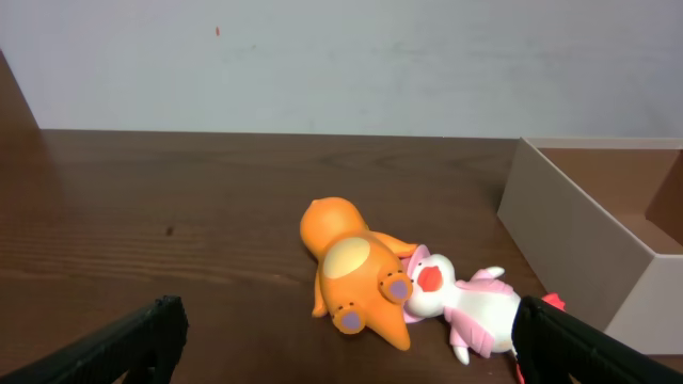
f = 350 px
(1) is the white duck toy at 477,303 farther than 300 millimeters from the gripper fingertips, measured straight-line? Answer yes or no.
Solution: No.
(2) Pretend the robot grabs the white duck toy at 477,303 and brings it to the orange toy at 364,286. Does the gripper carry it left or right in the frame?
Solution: Left.
